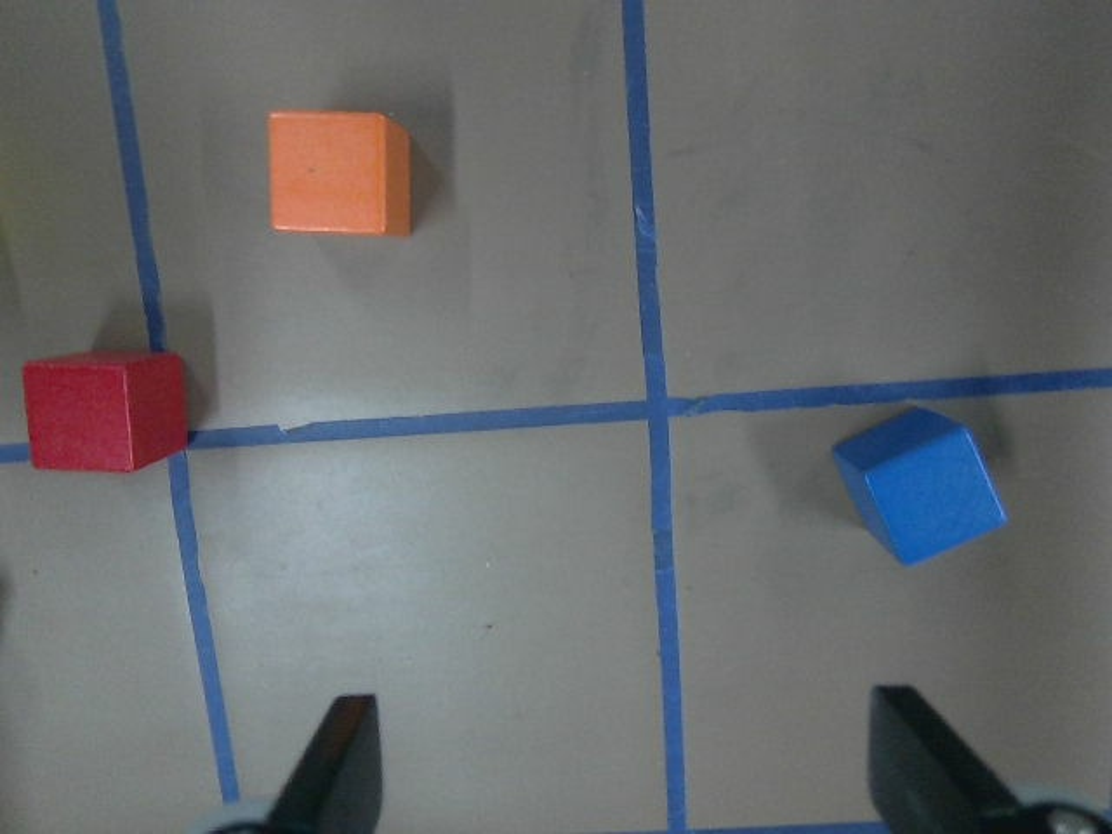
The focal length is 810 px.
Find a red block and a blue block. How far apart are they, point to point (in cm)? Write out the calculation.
Red block: at (106, 412), depth ≈ 35.9 cm
Blue block: at (916, 478), depth ≈ 34.9 cm
Difference in the image plane ≈ 35.7 cm
Depth difference = 35.9 - 34.9 = 1.0 cm
Straight-line distance = √(difference in the image plane² + depth difference²) = √(35.7² + 1.0²) = 35.7 cm
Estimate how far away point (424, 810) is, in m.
0.446
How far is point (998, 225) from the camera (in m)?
0.378
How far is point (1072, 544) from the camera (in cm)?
40.6
